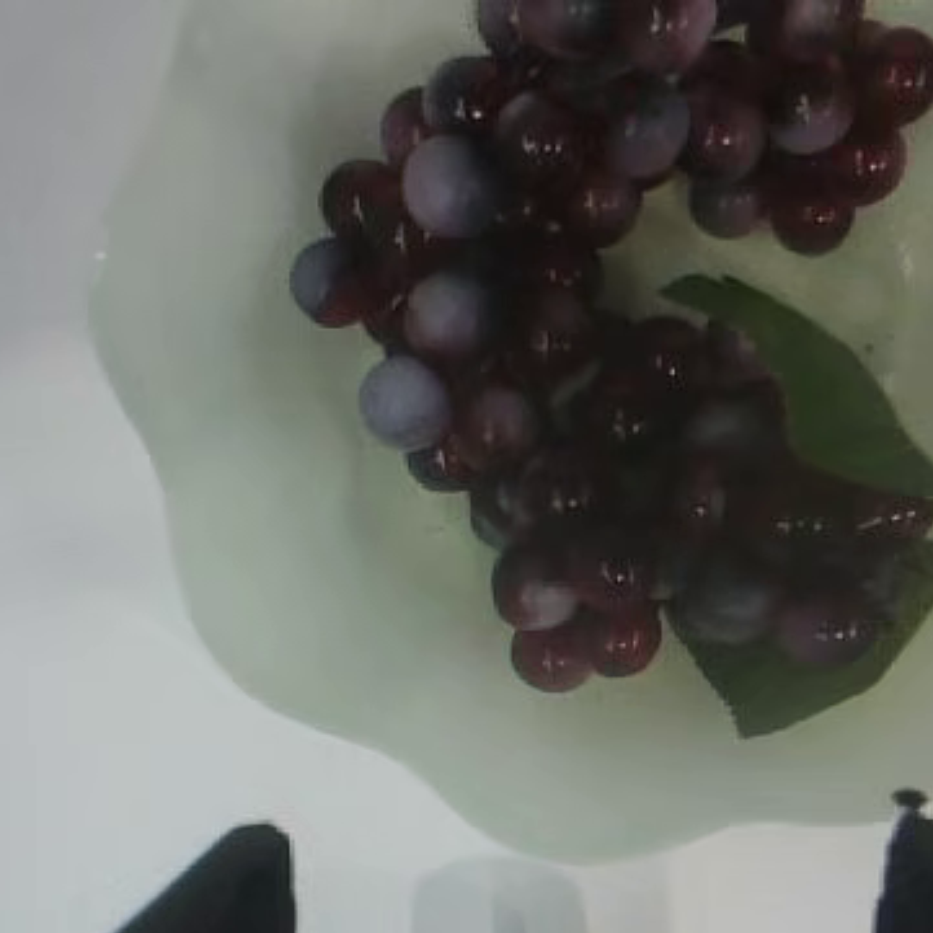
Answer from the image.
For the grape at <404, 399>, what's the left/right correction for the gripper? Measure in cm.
The sideways correction needed to align the end effector with the grape at <404, 399> is 3.3 centimetres to the left.

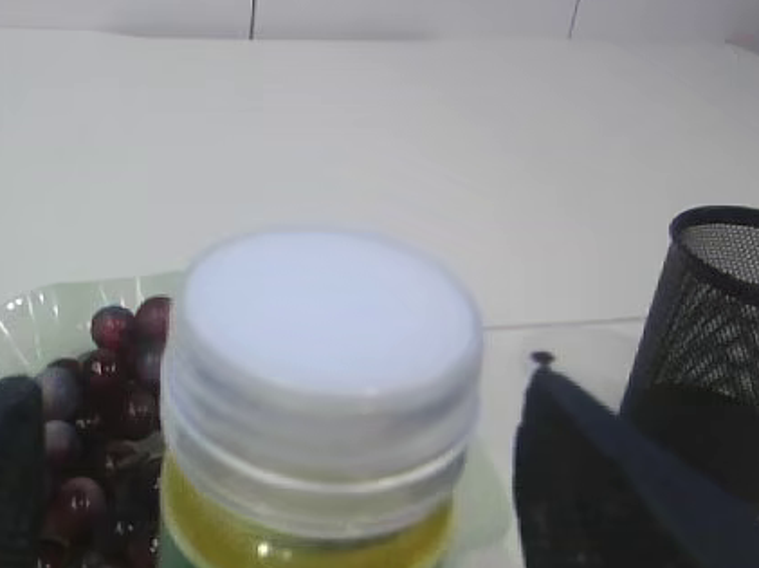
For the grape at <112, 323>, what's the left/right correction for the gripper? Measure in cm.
The sideways correction needed to align the end effector with the grape at <112, 323> is 6.1 centimetres to the left.

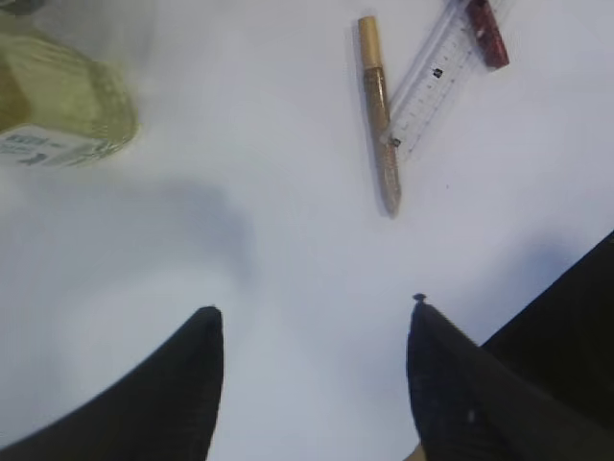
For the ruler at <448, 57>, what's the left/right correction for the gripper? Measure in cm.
The sideways correction needed to align the end effector with the ruler at <448, 57> is 8.9 centimetres to the right.

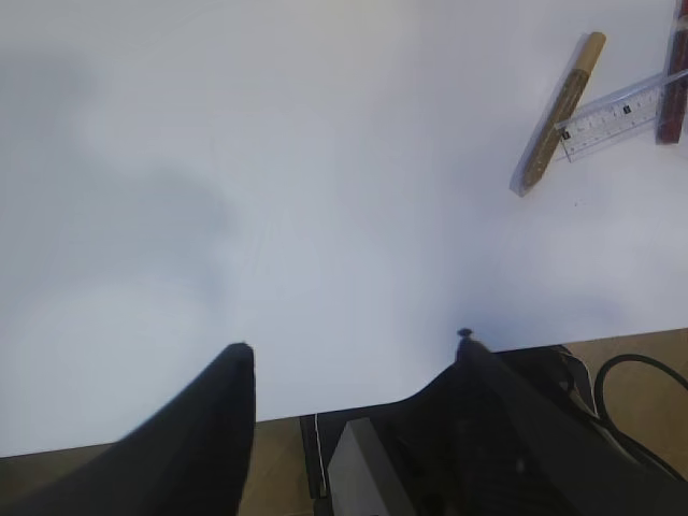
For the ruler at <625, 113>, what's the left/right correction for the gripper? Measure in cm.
The sideways correction needed to align the end effector with the ruler at <625, 113> is 20.2 centimetres to the right.

